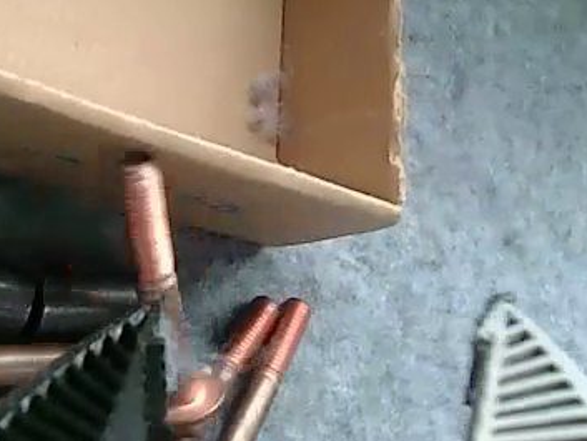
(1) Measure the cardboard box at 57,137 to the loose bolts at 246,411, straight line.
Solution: approx. 9.8 cm
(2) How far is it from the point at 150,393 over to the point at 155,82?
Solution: approx. 12.0 cm
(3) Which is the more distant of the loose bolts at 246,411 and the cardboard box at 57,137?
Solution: the loose bolts
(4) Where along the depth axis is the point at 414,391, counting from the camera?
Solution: approx. 26.0 cm
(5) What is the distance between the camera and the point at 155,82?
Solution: approx. 21.8 cm
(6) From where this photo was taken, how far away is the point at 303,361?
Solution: approx. 23.2 cm
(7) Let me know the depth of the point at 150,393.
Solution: approx. 12.2 cm
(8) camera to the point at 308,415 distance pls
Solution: approx. 23.0 cm
